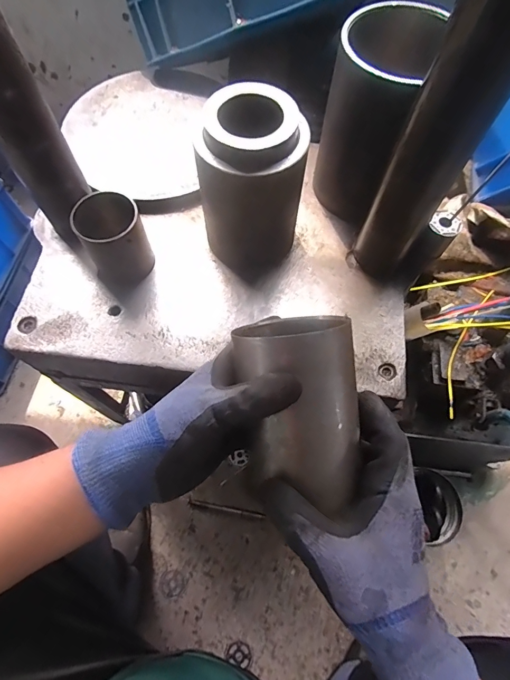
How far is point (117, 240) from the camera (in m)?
0.40
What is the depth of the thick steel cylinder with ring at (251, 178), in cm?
41.3
